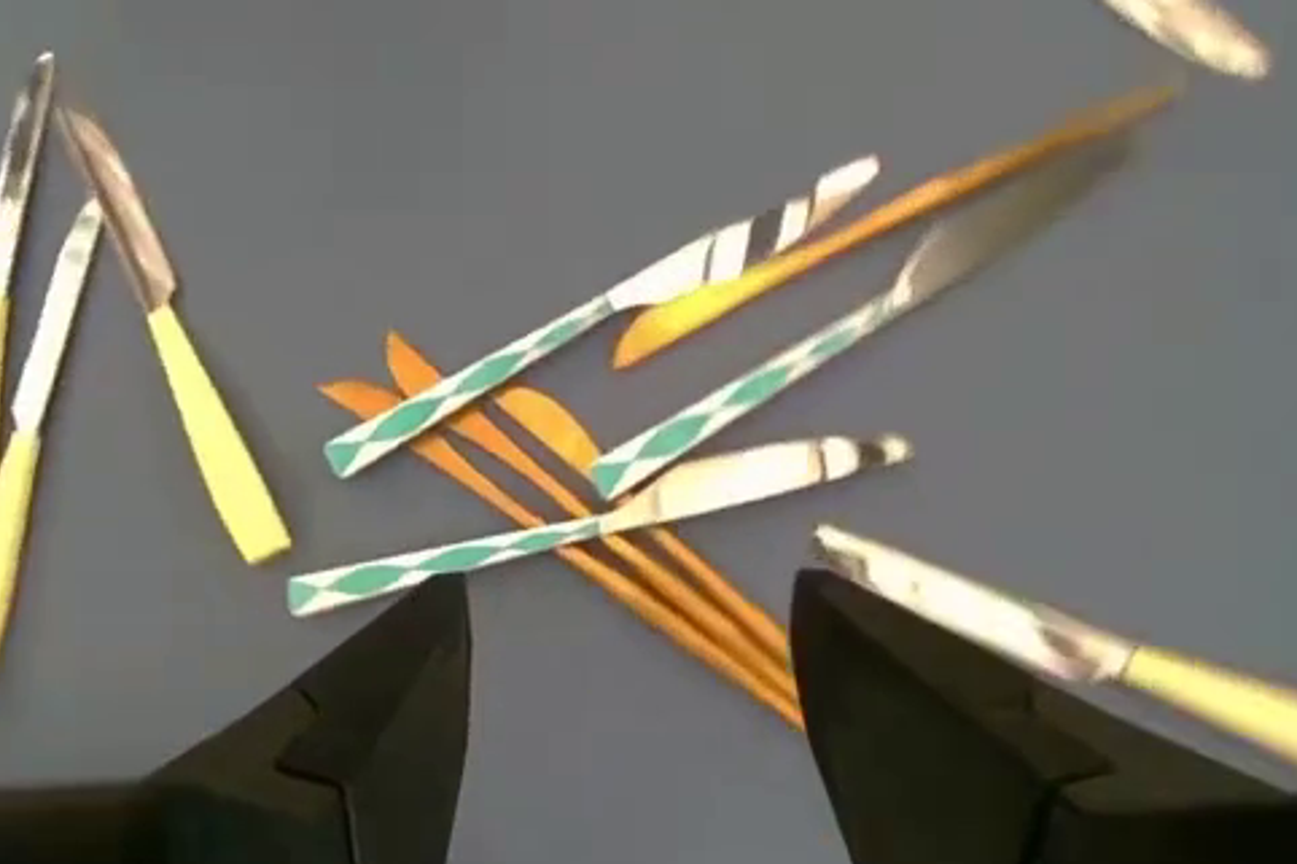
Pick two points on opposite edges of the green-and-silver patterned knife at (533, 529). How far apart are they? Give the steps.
Real size ≈ 22.8 cm
Edge pixels: (288, 592), (901, 436)
Apparent size = √((901 - 288)² + (592 - 436)²) = 633 px
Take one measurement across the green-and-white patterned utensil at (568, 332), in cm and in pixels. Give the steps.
Real size ≈ 22.5 cm
Edge pixels: (326, 458), (876, 173)
Apparent size = √((876 - 326)² + (458 - 173)²) = 619 px
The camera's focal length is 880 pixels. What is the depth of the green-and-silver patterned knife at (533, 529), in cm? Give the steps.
Distance from the camera = focal length · real size / apparent size = 880 · 22.8 / 633 = 31.7 cm
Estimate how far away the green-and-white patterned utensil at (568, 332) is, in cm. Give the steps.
Distance from the camera = focal length · real size / apparent size = 880 · 22.5 / 619 = 32.0 cm
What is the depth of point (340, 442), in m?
0.324
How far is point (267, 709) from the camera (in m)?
0.073
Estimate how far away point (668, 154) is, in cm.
32.8
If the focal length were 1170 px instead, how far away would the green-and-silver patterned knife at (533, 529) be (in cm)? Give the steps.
Distance from the camera = focal length · real size / apparent size = 1170 · 22.8 / 633 = 42.1 cm
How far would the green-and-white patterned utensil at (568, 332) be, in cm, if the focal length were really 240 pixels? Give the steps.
Distance from the camera = focal length · real size / apparent size = 240 · 22.5 / 619 = 8.7 cm
